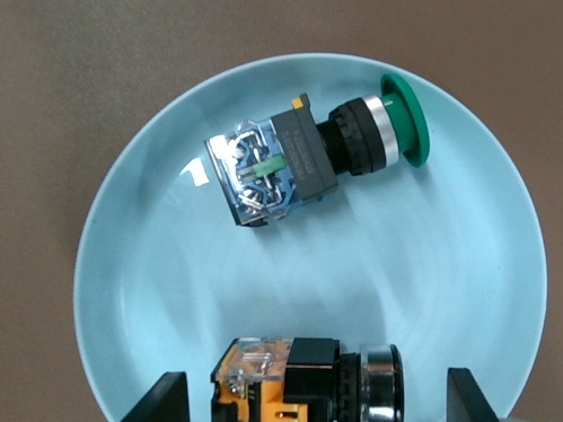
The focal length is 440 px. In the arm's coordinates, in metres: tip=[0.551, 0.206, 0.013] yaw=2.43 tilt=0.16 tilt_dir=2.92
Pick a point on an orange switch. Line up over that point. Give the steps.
Orange switch: at (305, 398)
Where the gripper would land: (320, 379)
Error right in the image ≈ -0.006 m
Error up in the image ≈ -0.001 m
Image right, in the arm's axes = (cos(yaw), sin(yaw)) = (cos(2.43), sin(2.43)) = (-0.757, 0.653)
Image up, in the arm's axes = (-sin(yaw), cos(yaw)) = (-0.653, -0.757)
Move = error right × image right + error up × image up = -0.006 × (-0.757, 0.653) + (-0.001) × (-0.653, -0.757) = (0.005, -0.003) m
New position = tip + move = (0.551, 0.206) + (0.005, -0.003) = (0.556, 0.203) m
Length of the move = √(0.005² + (-0.003)²) = 0.006 m
Lined up before the move (within 0.02 m)? 0.006 < 0.02, so yes
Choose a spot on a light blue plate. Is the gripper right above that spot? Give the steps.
Light blue plate: at (457, 265)
Where the gripper would land: (320, 379)
Error right in the image ≈ 0.064 m
Error up in the image ≈ 0.037 m
Image right, in the arm's axes = (cos(yaw), sin(yaw)) = (cos(2.43), sin(2.43)) = (-0.757, 0.653)
Image up, in the arm's axes = (-sin(yaw), cos(yaw)) = (-0.653, -0.757)
Move = error right × image right + error up × image up = 0.064 × (-0.757, 0.653) + 0.037 × (-0.653, -0.757) = (-0.073, 0.014) m
New position = tip + move = (0.551, 0.206) + (-0.073, 0.014) = (0.478, 0.220) m
Length of the move = √((-0.073)² + 0.014²) = 0.074 m
Lined up (within 0.02 m)? 0.074 ≥ 0.02, so no
